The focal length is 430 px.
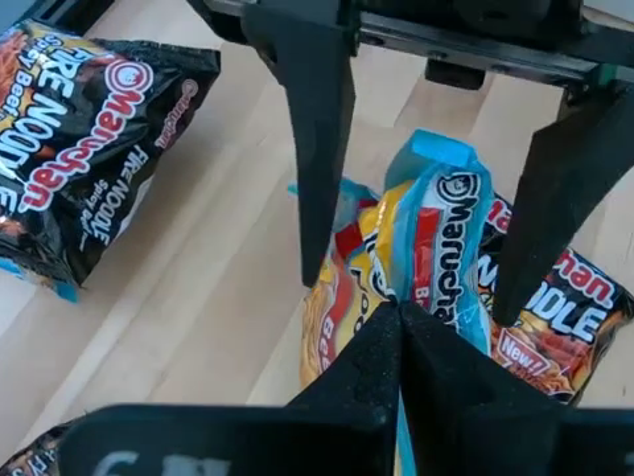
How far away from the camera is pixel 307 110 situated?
5.17 inches

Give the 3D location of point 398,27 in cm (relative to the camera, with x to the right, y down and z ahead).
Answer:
(2.5, -6.5, 13.1)

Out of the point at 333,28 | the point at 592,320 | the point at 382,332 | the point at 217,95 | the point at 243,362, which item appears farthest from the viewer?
the point at 217,95

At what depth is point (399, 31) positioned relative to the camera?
0.431 feet

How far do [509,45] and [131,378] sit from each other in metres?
0.238

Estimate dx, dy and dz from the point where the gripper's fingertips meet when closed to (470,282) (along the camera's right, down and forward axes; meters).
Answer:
(0.024, -0.008, 0.011)

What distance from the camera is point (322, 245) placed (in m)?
0.138

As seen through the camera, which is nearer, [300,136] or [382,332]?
[382,332]

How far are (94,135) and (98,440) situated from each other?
219 mm

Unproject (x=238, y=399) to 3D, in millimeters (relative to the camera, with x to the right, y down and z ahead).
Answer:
(-41, 86, 230)

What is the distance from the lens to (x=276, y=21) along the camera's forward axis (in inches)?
4.82

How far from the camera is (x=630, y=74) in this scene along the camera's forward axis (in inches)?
4.82

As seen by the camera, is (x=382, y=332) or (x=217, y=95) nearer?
(x=382, y=332)

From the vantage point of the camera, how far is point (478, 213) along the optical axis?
0.373 ft

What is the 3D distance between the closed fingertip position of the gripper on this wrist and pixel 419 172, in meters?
0.040

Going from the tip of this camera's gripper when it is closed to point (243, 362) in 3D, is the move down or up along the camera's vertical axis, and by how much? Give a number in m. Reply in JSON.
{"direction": "down", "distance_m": 0.048}

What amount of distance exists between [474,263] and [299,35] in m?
0.082

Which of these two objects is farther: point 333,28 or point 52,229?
point 52,229

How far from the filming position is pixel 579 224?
0.424ft

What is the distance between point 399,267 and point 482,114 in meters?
0.206

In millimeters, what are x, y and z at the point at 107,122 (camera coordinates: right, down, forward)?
(-106, -59, 227)

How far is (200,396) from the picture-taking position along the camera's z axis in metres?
0.233

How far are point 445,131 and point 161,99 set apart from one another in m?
0.172

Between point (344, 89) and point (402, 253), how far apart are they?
52 millimetres

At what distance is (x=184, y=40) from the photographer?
327 mm

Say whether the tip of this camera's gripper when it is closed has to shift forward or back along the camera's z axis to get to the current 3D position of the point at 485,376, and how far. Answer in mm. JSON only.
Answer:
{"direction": "back", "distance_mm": 44}

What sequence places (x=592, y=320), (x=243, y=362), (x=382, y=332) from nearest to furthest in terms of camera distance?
(x=382, y=332), (x=592, y=320), (x=243, y=362)
